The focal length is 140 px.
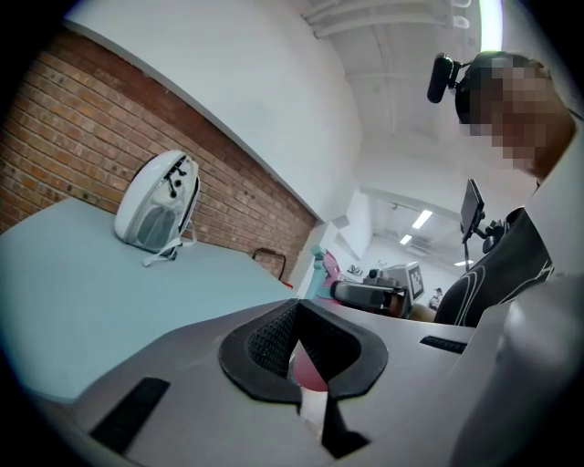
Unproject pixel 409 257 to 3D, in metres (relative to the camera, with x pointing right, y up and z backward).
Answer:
(4.905, -1.067, -4.845)

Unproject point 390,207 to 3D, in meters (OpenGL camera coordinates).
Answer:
(2.661, 0.705, -3.357)

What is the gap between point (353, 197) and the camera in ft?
5.74

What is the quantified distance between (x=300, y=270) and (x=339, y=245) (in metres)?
1.65

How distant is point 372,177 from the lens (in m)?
1.70

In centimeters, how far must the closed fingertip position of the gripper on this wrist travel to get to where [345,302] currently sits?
11.2

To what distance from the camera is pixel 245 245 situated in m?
1.11

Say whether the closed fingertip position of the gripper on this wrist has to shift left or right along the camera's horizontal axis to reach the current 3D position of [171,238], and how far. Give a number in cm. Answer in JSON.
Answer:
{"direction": "left", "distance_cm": 45.5}

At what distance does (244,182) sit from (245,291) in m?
0.73

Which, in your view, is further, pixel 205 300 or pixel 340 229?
pixel 340 229

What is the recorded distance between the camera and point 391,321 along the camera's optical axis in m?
0.06

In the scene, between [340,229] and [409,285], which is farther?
[340,229]

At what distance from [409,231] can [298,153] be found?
5.01m

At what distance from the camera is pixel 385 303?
0.632 feet

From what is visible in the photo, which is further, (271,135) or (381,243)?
(381,243)

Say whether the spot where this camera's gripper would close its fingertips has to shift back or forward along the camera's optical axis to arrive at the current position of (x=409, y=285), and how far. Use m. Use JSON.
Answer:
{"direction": "forward", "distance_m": 0.074}

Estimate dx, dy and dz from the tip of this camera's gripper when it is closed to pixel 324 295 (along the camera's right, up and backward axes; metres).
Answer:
(0.036, -0.039, -0.078)

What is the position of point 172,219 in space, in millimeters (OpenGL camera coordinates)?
(-434, 48, -399)

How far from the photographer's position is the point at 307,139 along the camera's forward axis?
1056 mm

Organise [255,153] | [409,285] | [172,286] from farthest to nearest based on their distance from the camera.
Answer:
1. [255,153]
2. [172,286]
3. [409,285]

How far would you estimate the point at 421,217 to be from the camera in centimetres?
266.6

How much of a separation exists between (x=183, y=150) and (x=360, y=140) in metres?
2.40

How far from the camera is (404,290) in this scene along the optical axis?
0.601 ft

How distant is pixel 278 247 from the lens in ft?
4.82

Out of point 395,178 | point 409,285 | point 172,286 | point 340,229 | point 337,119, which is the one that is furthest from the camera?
point 340,229

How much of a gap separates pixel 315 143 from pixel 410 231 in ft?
15.86

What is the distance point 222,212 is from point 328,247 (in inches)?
60.82
